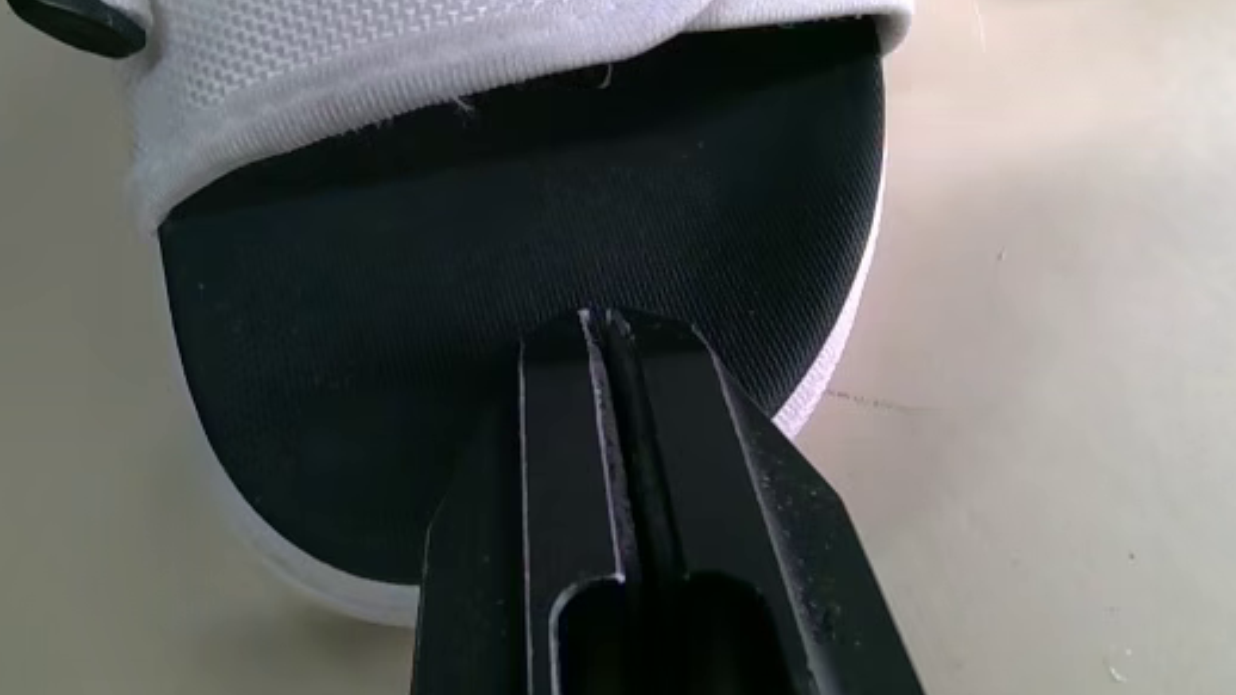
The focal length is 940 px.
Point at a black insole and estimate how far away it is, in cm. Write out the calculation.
Position in the image: (363, 275)
Endpoints: (201, 416), (875, 197)
Size in pixels = sqrt((875 - 201)^2 + (416 - 197)^2) = 709 px
Physical size: about 8.0 cm
Distance from the camera = focal length * physical size / size in pixels = 940 * 8.0 / 709 = 10.6 cm
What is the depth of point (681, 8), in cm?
9.7
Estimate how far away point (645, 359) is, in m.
0.082
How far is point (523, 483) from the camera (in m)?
0.068
